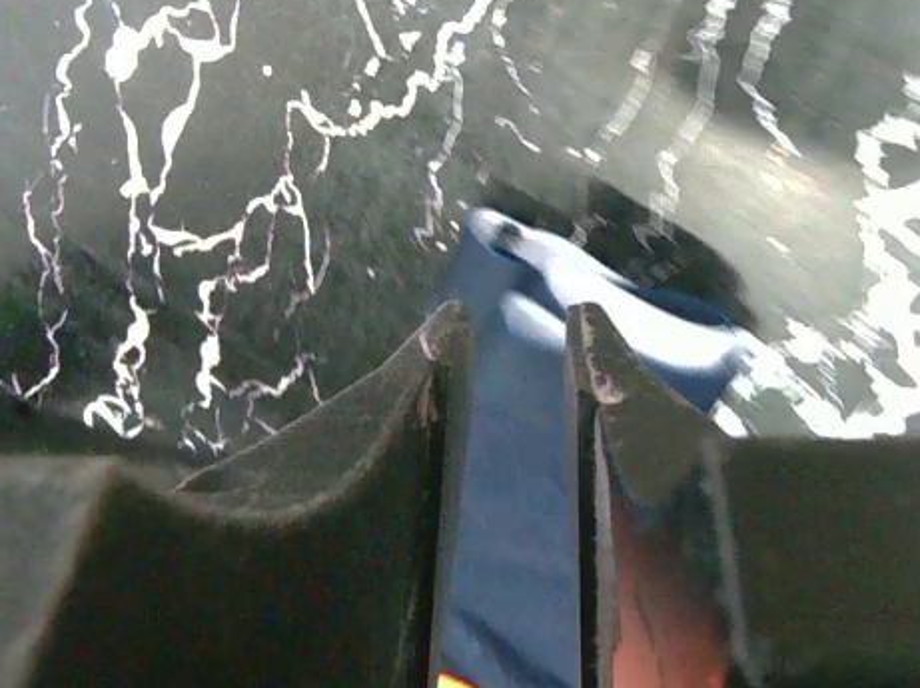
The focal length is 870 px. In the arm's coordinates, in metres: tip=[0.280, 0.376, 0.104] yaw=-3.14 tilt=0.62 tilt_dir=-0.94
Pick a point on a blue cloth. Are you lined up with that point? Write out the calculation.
Blue cloth: pixel (519, 274)
Spot straight below the gripper: (662, 162)
Offset right in the image ≈ -0.037 m
Offset up in the image ≈ -0.035 m
Image right, in the arm's axes = (cos(yaw), sin(yaw)) = (cos(-3.14), sin(-3.14)) = (-1.000, -0.002)
Image up, in the arm's axes = (-sin(yaw), cos(yaw)) = (0.002, -1.000)
Move = offset right × image right + offset up × image up = -0.037 × (-1.000, -0.002) + (-0.035) × (0.002, -1.000) = (0.037, 0.035) m
New position = tip + move = (0.280, 0.376) + (0.037, 0.035) = (0.317, 0.411) m
Length of the move = √(0.037² + 0.035²) = 0.051 m
Lined up (within 0.02 m)? 0.051 ≥ 0.02, so no
